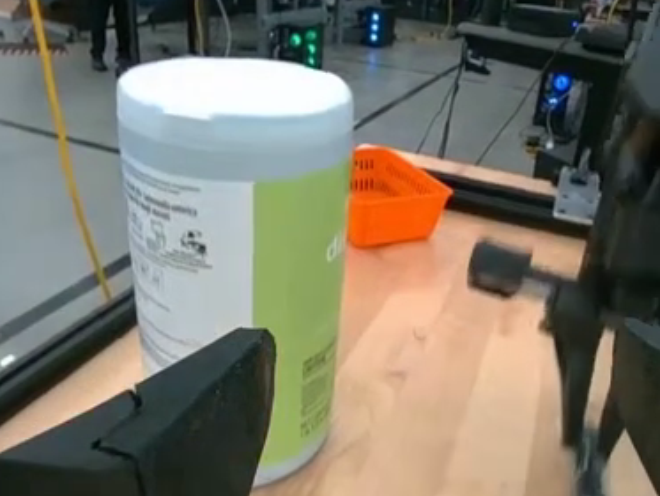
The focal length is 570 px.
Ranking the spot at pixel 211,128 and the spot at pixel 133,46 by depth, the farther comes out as the spot at pixel 133,46.
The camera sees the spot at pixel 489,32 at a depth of 1187 mm.
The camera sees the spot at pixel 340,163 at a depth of 263 mm.
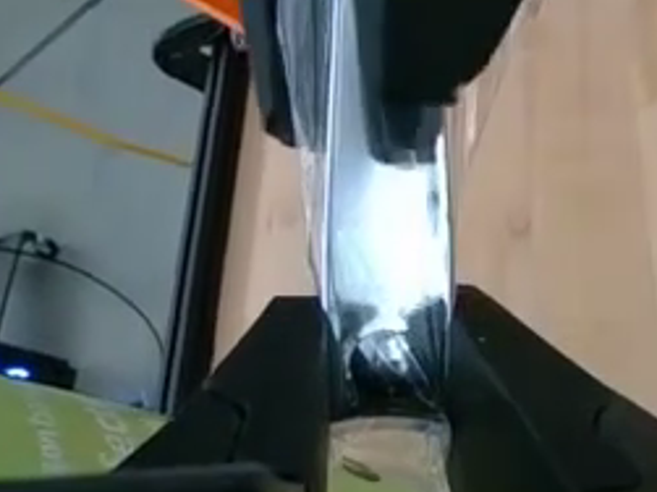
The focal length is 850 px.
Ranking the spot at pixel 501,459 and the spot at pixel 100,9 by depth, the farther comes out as the spot at pixel 100,9.
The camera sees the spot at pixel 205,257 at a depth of 482 mm.
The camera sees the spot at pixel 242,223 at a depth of 480 mm.
